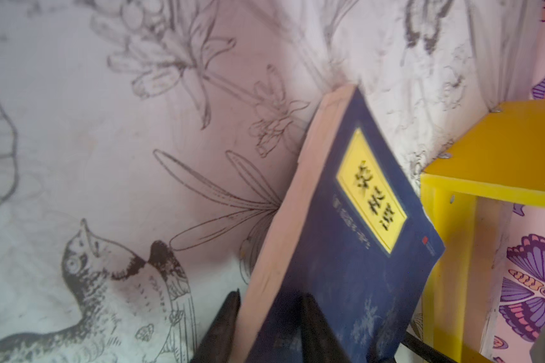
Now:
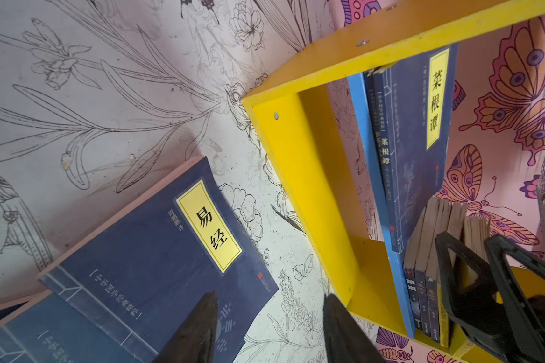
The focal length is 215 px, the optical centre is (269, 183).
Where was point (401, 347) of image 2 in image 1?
out of view
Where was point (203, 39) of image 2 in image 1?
[411, 95]
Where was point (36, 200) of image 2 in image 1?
[203, 297]
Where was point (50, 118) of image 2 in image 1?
[246, 194]
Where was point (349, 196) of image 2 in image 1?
[479, 300]
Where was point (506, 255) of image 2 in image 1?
moved
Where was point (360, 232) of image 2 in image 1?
[475, 346]
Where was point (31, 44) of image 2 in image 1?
[257, 98]
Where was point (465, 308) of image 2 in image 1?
out of view
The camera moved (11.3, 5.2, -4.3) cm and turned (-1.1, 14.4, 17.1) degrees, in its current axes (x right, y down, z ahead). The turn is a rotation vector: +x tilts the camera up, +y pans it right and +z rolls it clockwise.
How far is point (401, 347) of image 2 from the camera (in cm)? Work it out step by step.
Match in image 1: out of view, so can't triangulate
Depth by eye ≈ 71.9 cm
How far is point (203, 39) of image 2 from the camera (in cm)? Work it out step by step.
Match in image 1: (411, 95)
Lens distortion: small, but non-square pixels can throw off triangulation
Depth by eye ≈ 23.0 cm
